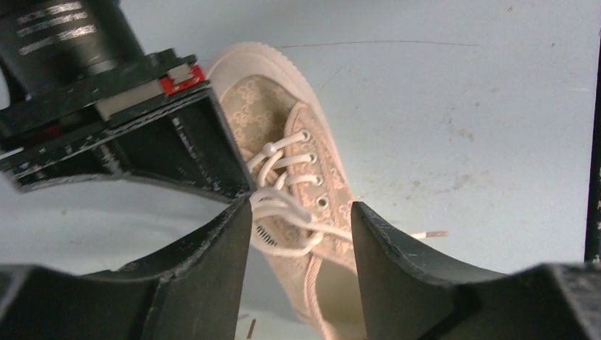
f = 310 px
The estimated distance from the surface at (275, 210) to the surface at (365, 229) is 11 cm.
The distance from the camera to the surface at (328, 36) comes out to 26 cm.
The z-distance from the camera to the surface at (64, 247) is 29 cm.
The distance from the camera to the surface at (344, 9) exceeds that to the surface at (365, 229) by 15 cm.
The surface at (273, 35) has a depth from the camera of 26 cm.
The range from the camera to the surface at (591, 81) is 25 cm.
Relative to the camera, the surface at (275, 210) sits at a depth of 21 cm.
